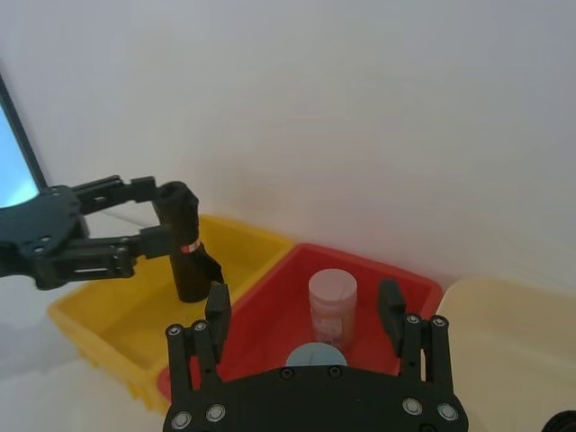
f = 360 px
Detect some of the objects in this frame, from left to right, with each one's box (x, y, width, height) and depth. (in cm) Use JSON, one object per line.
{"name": "monitor", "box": [0, 76, 47, 132], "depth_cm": 80.7}
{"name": "yellow plastic bin", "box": [49, 216, 244, 196], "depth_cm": 44.6}
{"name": "red plastic bin", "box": [219, 244, 223, 137], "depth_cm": 42.4}
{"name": "light blue round lid", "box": [285, 342, 62, 24], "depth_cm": 28.9}
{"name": "pink plastic jar", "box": [309, 269, 48, 81], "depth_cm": 35.6}
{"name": "beige plastic bin", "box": [439, 279, 137, 153], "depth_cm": 37.5}

